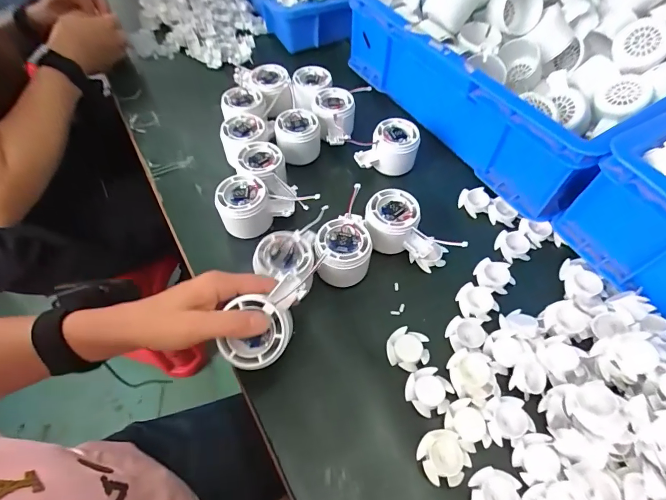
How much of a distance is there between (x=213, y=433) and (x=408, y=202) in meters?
0.375

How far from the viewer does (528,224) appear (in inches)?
17.85

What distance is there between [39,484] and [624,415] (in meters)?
0.397

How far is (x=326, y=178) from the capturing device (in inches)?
20.23

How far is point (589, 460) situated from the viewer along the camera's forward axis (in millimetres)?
296

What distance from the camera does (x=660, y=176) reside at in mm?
340

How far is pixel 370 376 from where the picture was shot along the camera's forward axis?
369 mm

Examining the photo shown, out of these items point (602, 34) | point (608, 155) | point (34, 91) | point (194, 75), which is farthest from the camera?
point (194, 75)

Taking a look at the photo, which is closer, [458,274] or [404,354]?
[404,354]

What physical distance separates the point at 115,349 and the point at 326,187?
1.023 ft

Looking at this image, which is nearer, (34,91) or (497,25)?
(34,91)

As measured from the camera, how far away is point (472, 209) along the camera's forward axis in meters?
0.473

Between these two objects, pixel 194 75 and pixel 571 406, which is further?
pixel 194 75

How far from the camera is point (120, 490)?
242mm

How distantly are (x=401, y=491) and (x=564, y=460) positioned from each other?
133mm

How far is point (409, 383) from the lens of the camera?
0.349m

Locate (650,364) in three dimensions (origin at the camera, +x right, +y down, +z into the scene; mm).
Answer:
(265, 95, 319)

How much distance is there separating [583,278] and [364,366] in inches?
9.72

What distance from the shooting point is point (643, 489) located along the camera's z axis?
0.949 feet

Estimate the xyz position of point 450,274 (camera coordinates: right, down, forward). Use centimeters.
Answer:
(13.0, 2.7, 42.3)

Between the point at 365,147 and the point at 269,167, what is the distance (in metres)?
0.128

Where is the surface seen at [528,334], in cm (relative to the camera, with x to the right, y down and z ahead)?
(18.6, 8.0, 36.4)

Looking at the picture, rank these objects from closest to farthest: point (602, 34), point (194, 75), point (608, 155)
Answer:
point (608, 155)
point (602, 34)
point (194, 75)
